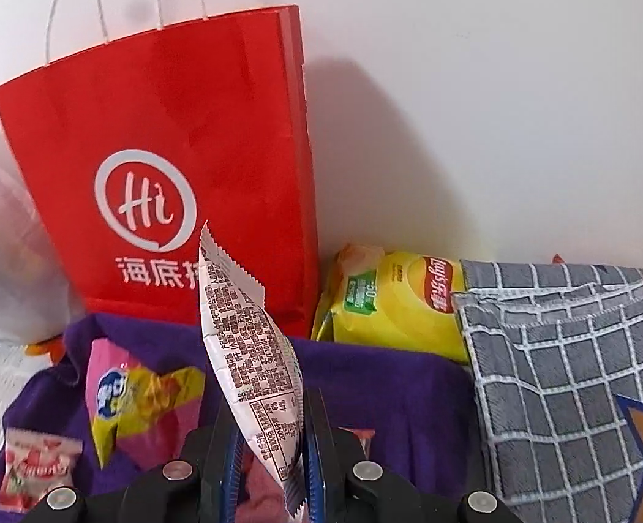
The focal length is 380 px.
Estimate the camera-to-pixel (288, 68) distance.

approximately 7.2 inches

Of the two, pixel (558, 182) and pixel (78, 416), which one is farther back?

pixel (558, 182)

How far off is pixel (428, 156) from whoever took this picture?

approximately 13.2 inches

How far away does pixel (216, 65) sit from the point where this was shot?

approximately 7.0 inches

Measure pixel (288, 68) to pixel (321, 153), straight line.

approximately 6.3 inches

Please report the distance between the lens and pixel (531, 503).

approximately 6.7 inches

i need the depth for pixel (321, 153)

approximately 13.4 inches

